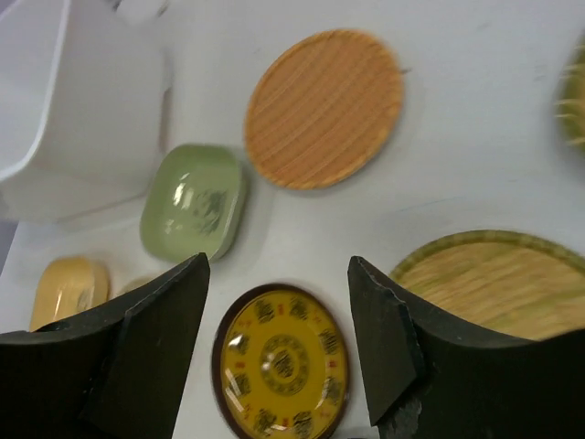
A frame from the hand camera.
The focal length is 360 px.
Work out how far left or right the plastic bin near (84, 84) is from the claw. Measure in centimeters. A rough figure will do. Write numbers in words.
Answer:
left: twenty-two centimetres
In image terms, is the green plate near (192, 212) left of the end effector?
Answer:
yes
remaining fingertip advance to the plastic bin in centimeters? A rough figure will do. Write numbers in words.
Answer:
twenty-eight centimetres
What is the remaining forward travel for the fingers to reach the green plate near (192, 212) in centimeters? A rough figure will do. Write numbers in words.
Answer:
twenty-one centimetres
Quick check: fingertips to the yellow plate near (279, 357), along the approach axis, how far in centimeters? A rough figure will do. Write numbers in words.
Answer:
four centimetres
